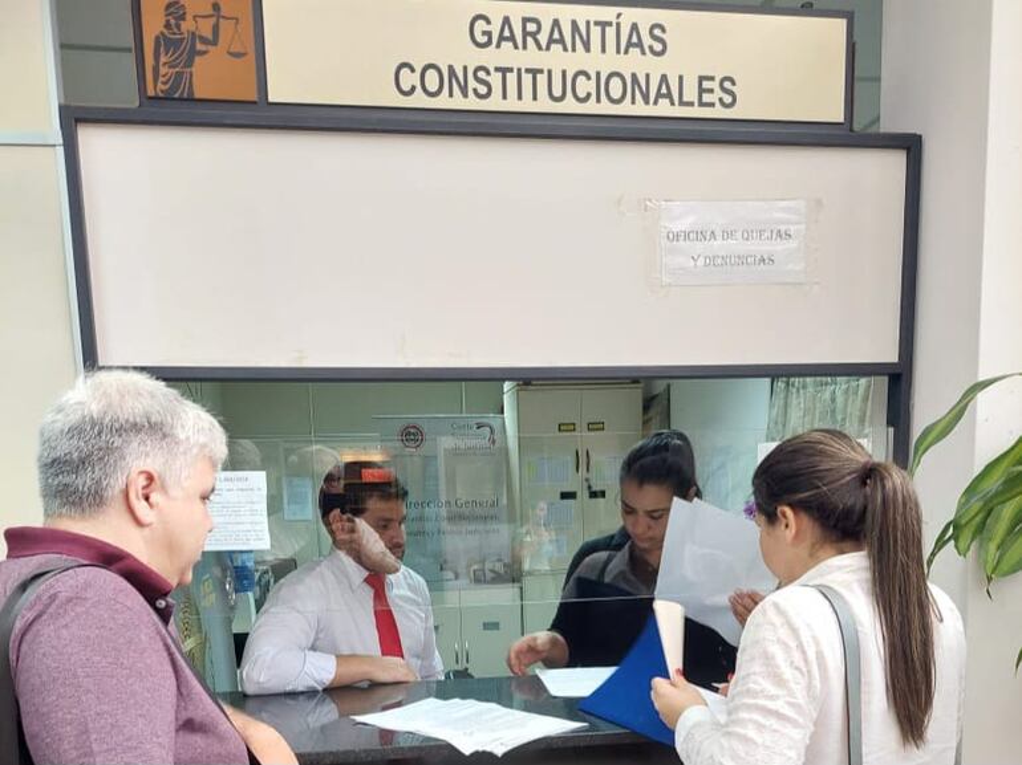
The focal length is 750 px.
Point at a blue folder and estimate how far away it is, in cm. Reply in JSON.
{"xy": [635, 690], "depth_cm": 116.7}
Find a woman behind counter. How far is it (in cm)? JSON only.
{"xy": [627, 577], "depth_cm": 146.3}
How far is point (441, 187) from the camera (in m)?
1.253
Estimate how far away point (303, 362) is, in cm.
124.6
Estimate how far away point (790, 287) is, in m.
1.336
